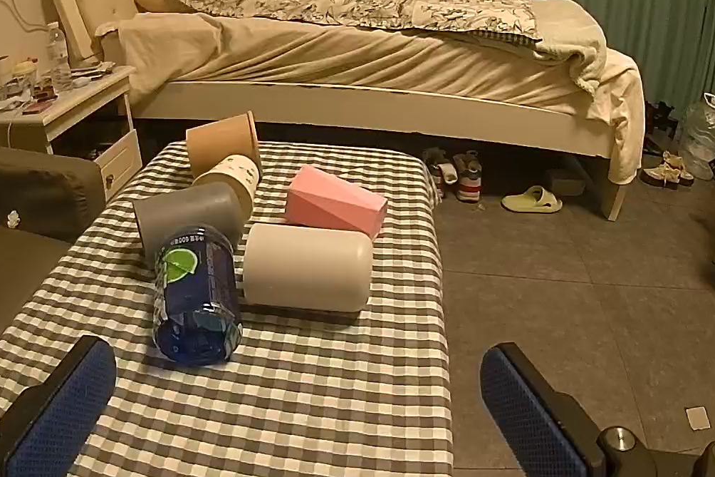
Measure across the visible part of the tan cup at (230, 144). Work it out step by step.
Actual size ~ 8.8 cm
Endpoints: (187, 152), (257, 140)
Apparent size = sqrt((257 - 187)**2 + (152 - 140)**2) = 71 px
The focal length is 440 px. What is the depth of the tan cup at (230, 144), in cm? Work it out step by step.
Distance from the camera = focal length * actual size / apparent size = 440 * 8.8 / 71 = 54.5 cm
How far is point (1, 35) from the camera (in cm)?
111.0
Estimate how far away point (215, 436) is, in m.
0.278
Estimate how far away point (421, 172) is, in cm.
59.6
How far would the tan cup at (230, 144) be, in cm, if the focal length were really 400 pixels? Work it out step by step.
Distance from the camera = focal length * actual size / apparent size = 400 * 8.8 / 71 = 49.6 cm
